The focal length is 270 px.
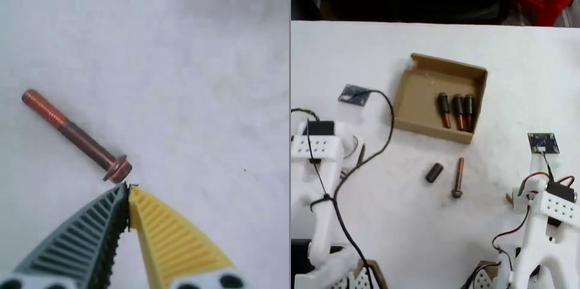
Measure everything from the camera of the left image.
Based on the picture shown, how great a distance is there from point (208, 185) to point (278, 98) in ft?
0.215

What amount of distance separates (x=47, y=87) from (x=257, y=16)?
12.3 centimetres

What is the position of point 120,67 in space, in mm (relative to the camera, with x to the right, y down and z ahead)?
(-14, -44, 155)

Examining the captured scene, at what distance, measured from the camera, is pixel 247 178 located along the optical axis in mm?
170

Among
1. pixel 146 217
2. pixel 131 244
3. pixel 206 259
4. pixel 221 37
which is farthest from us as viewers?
pixel 131 244

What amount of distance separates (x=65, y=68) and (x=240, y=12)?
100 millimetres

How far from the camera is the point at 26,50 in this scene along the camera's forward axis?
15.4cm

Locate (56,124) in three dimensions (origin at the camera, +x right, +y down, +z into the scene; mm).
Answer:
(-51, -11, 158)

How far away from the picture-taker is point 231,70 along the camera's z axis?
153 mm

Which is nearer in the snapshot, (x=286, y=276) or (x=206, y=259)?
(x=206, y=259)

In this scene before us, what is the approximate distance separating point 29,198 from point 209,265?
138 millimetres

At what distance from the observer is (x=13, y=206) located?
18.3 cm

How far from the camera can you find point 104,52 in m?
0.153

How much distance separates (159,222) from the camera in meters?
0.105

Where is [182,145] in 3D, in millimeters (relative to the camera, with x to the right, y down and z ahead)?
(23, 1, 166)

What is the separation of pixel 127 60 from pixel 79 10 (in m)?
0.036

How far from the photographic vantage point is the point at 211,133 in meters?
0.163

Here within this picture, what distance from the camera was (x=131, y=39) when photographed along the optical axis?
15.0 centimetres

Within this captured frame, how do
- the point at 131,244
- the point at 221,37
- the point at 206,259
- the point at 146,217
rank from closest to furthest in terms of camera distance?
the point at 206,259 → the point at 146,217 → the point at 221,37 → the point at 131,244

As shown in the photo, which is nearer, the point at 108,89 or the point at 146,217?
the point at 146,217

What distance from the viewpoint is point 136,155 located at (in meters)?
0.169

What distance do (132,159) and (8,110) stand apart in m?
0.080

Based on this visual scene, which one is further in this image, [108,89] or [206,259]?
[108,89]
